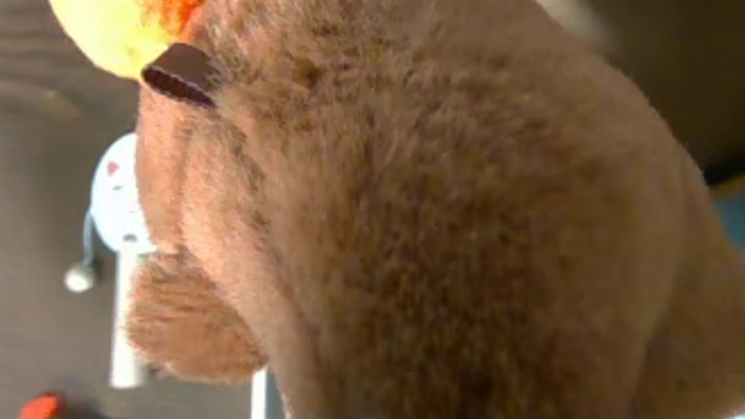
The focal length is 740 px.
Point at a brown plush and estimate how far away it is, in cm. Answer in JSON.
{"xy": [433, 216], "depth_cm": 7.5}
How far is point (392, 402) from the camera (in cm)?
6.8
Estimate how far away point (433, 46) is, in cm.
8.7
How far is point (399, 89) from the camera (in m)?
0.083
